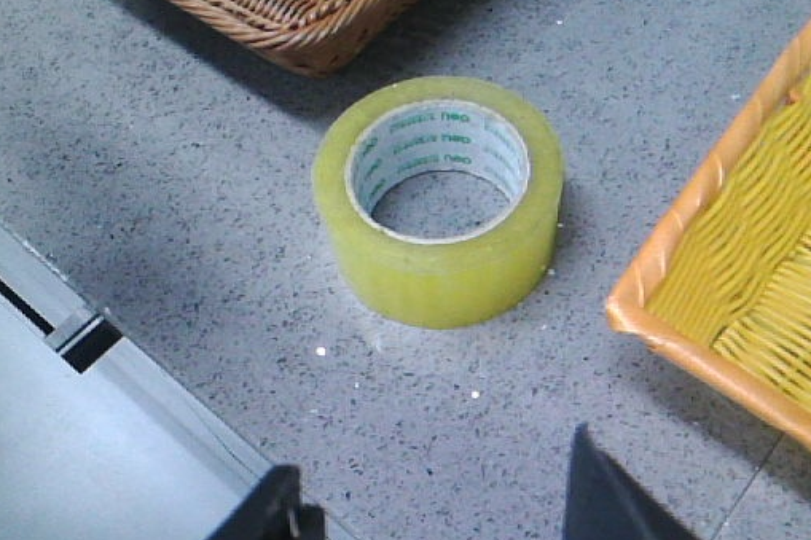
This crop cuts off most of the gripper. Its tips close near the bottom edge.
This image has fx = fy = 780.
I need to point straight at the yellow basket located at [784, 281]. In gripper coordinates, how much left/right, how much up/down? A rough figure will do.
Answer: right: 15 cm; down: 4 cm
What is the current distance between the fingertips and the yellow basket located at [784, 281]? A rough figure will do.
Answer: 28 cm
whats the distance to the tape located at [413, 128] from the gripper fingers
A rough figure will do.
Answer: 29 cm
